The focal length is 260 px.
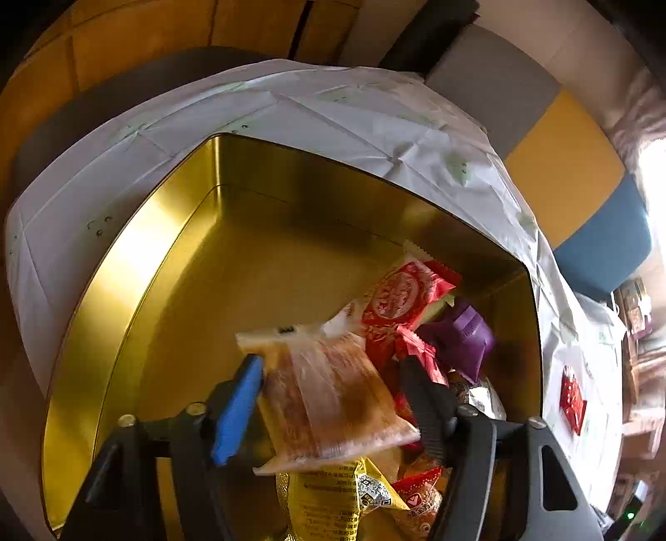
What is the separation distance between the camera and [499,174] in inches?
12.68

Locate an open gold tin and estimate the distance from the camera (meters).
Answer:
(166, 258), 0.144 meters

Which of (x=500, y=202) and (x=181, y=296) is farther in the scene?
(x=500, y=202)

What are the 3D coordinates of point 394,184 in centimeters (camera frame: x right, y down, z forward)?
(4.3, -7.1, 15.9)

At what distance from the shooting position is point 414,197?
6.34 inches

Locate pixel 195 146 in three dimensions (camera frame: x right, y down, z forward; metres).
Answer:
(-0.129, -0.136, 0.189)

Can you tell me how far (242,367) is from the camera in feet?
0.316

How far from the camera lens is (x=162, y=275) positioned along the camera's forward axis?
5.49 inches

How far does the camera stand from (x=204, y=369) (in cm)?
12.7

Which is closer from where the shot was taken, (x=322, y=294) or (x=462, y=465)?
(x=462, y=465)

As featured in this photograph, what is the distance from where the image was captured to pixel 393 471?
5.05 inches

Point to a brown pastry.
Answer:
(333, 399)

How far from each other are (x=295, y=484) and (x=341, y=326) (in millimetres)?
88

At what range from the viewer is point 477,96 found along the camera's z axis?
1.761 feet

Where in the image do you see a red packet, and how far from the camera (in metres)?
(396, 300), 0.159 metres

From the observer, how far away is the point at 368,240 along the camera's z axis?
0.642 ft

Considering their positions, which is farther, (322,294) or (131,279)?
(322,294)

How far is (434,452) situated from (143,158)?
0.294m

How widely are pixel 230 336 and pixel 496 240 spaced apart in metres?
0.296

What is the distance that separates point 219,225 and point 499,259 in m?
0.222
